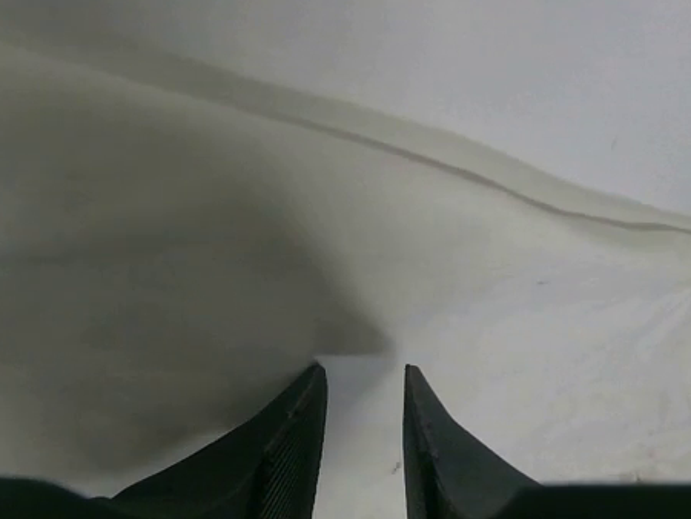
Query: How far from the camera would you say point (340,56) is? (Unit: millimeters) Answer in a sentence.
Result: The camera is 112 millimetres from point (340,56).
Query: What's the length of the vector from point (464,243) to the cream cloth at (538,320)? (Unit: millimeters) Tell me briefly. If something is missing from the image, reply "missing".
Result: Roughly 50 millimetres.
